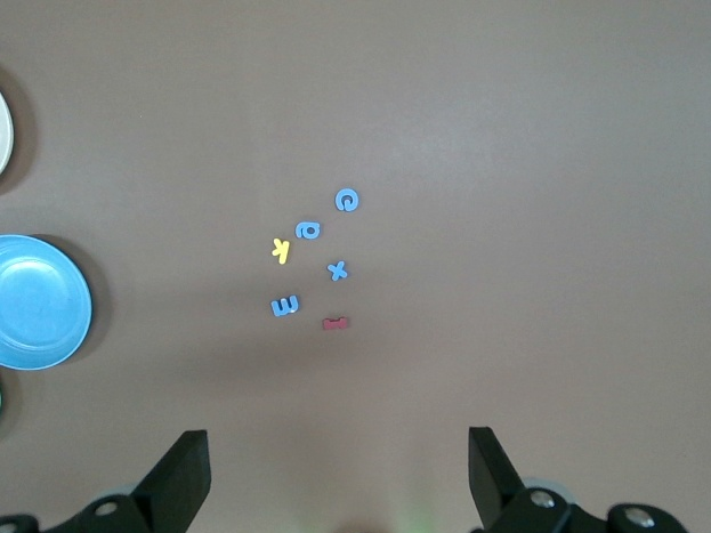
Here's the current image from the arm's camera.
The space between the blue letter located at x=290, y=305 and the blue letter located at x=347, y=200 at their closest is 0.141 m.
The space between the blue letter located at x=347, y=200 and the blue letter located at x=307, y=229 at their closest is 0.037 m.
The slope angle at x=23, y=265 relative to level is 1 deg.
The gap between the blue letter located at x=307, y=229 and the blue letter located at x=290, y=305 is 0.084 m.
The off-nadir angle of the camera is 9 deg.
